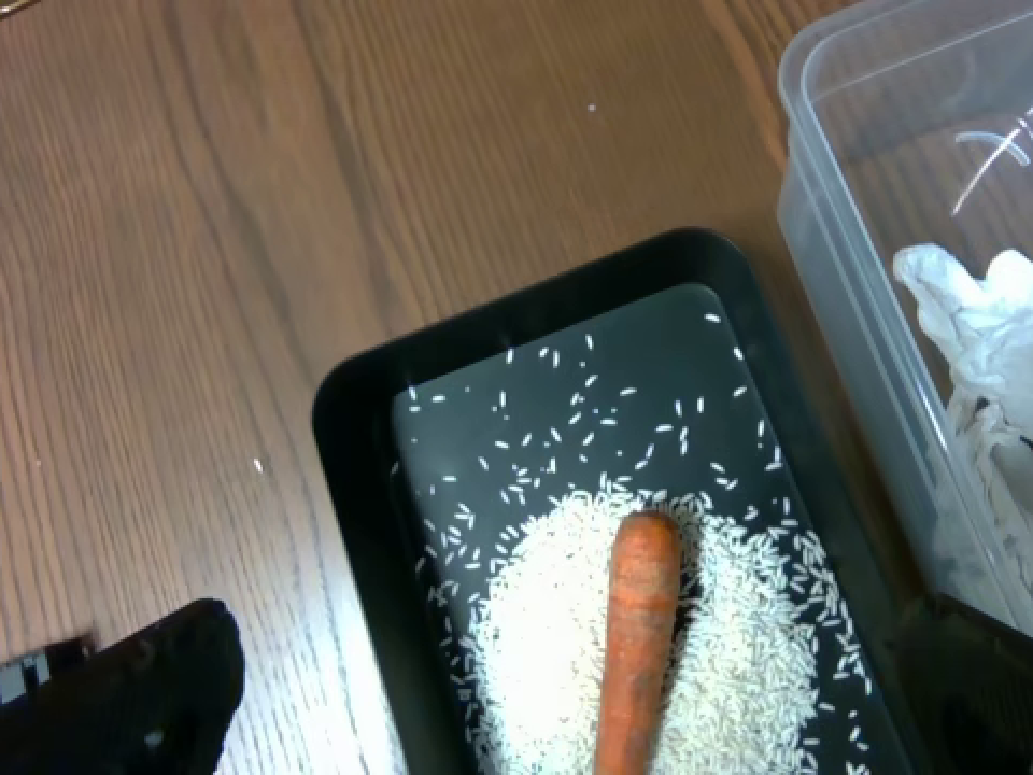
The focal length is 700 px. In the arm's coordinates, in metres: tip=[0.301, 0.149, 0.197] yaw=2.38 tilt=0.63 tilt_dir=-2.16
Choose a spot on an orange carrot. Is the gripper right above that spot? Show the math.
Orange carrot: at (638, 625)
Spot straight below the gripper: (616, 552)
Offset right in the picture ≈ 0.008 m
Offset up in the picture ≈ -0.027 m
Picture right, in the arm's axes = (cos(yaw), sin(yaw)) = (cos(2.38), sin(2.38)) = (-0.724, 0.690)
Picture up, in the arm's axes = (-sin(yaw), cos(yaw)) = (-0.690, -0.724)
Move = offset right * picture right + offset up * picture up = 0.008 * (-0.724, 0.690) + (-0.027) * (-0.690, -0.724) = (0.013, 0.025) m
Target = tip + move = (0.301, 0.149) + (0.013, 0.025) = (0.314, 0.174) m
Length of the move = sqrt(0.013^2 + 0.025^2) = 0.028 m
Lined up (within 0.02 m)? 0.028 >= 0.02, so no
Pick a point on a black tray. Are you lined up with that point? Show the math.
Black tray: at (354, 431)
Spot straight below the gripper: (616, 552)
Offset right in the picture ≈ -0.115 m
Offset up in the picture ≈ 0.049 m
Picture right, in the arm's axes = (cos(yaw), sin(yaw)) = (cos(2.38), sin(2.38)) = (-0.724, 0.690)
Picture up, in the arm's axes = (-sin(yaw), cos(yaw)) = (-0.690, -0.724)
Move = offset right * picture right + offset up * picture up = -0.115 * (-0.724, 0.690) + 0.049 * (-0.690, -0.724) = (0.049, -0.115) m
Target = tip + move = (0.301, 0.149) + (0.049, -0.115) = (0.350, 0.034) m
Length of the move = sqrt(0.049^2 + (-0.115)^2) = 0.125 m
Lined up (within 0.02 m)? 0.125 >= 0.02, so no
